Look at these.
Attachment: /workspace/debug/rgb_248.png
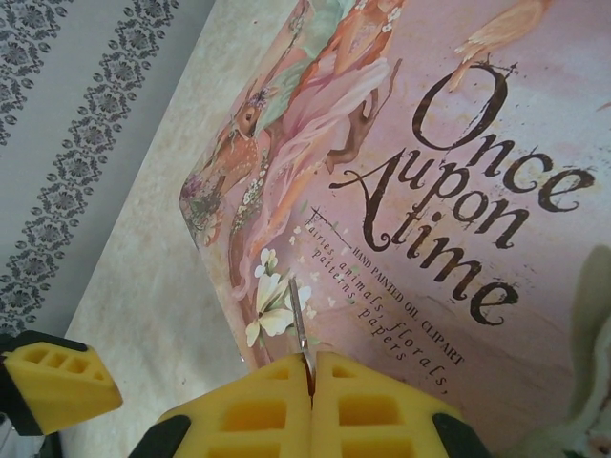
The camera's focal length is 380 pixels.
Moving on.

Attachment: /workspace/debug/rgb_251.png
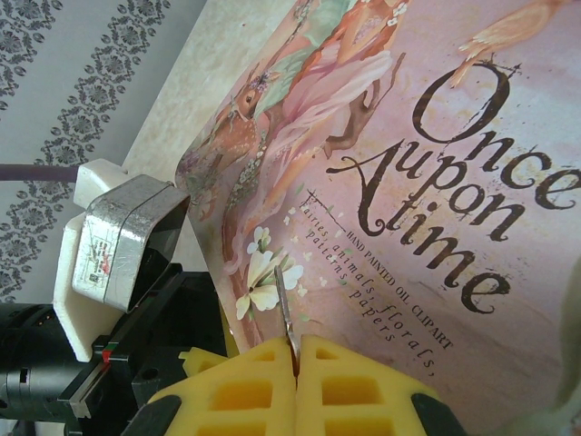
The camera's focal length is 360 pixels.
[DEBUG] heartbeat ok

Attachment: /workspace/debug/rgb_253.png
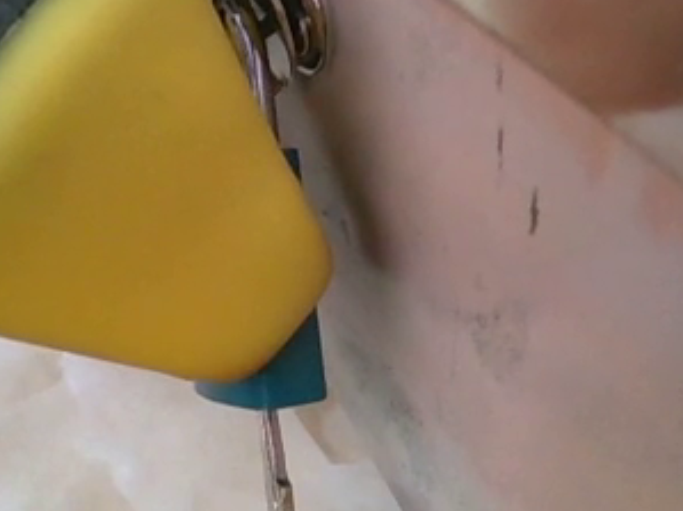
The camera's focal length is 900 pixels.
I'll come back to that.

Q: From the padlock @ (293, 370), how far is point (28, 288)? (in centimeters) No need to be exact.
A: about 3 cm
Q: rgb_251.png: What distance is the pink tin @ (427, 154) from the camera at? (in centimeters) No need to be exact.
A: about 10 cm
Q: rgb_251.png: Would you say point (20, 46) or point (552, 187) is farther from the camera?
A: point (20, 46)
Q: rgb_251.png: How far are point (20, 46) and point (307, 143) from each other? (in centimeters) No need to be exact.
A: about 62 cm
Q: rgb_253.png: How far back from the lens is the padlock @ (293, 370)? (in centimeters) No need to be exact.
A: about 9 cm
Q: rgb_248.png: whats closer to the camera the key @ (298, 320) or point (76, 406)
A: the key @ (298, 320)
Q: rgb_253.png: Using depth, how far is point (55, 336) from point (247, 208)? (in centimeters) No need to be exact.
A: about 2 cm
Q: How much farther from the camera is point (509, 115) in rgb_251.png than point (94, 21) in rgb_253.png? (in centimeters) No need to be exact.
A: 3 cm
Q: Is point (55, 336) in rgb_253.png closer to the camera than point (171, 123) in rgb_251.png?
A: yes
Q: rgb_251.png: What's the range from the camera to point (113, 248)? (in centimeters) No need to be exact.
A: about 12 cm
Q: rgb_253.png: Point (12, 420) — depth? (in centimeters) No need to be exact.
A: about 18 cm
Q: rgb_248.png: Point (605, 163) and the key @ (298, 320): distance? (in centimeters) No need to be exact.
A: about 9 cm
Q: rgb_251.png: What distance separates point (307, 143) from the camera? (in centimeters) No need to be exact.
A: about 14 cm
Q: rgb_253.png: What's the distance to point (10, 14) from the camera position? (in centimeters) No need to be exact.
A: about 6 cm
